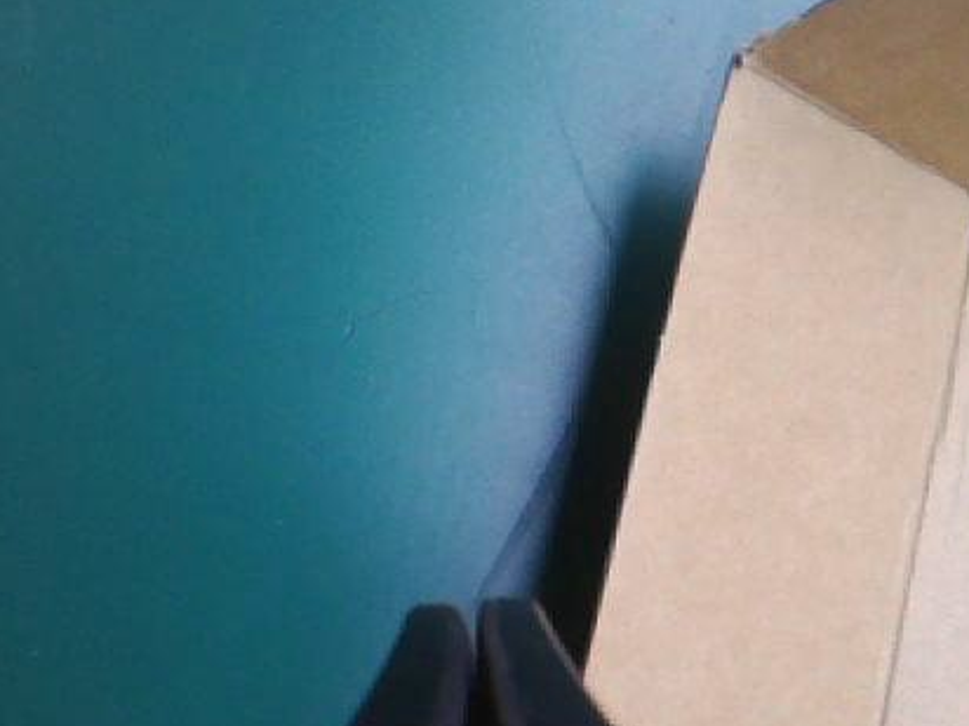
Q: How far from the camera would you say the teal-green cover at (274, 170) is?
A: ~295 mm
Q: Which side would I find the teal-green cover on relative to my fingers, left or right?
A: Left
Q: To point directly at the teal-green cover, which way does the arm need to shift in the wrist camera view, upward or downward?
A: Up
